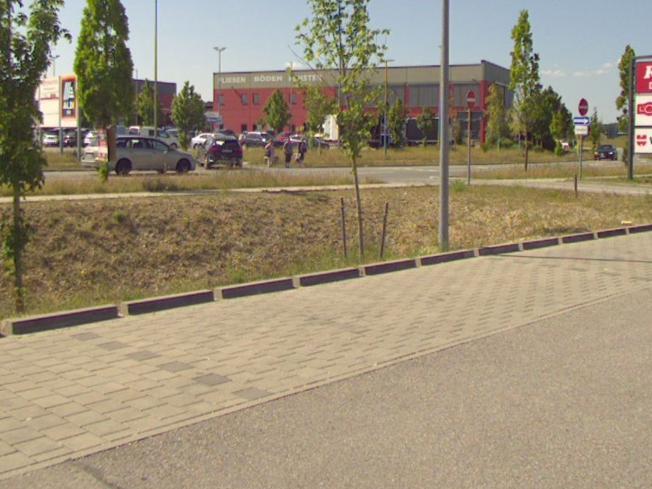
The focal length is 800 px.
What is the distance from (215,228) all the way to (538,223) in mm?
6772

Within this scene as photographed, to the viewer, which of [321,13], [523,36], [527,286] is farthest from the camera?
[523,36]

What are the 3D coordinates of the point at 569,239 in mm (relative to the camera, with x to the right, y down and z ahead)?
(3779, -101, 12962)

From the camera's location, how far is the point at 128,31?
21420mm

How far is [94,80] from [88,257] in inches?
298

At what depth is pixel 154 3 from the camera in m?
52.0

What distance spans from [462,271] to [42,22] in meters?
6.29

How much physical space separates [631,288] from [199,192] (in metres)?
13.2

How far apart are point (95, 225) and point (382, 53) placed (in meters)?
6.56

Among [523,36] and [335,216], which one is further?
[523,36]

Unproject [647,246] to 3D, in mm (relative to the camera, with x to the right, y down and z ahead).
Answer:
(4779, -9, 12516)

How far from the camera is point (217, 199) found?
59.4ft

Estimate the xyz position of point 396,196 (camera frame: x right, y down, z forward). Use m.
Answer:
(1.79, -1.22, 20.96)

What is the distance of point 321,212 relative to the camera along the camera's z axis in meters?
19.0

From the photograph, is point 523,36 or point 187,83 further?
point 187,83

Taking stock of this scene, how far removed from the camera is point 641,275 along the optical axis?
9.80m

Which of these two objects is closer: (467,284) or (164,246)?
(467,284)

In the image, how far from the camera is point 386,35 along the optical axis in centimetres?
1597

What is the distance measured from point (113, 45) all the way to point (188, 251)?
334 inches

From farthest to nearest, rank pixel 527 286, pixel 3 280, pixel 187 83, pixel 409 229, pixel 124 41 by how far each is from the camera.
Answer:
1. pixel 187 83
2. pixel 124 41
3. pixel 409 229
4. pixel 3 280
5. pixel 527 286

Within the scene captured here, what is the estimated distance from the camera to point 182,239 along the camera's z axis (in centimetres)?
1621

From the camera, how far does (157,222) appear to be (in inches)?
643

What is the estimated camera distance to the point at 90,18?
2069 centimetres
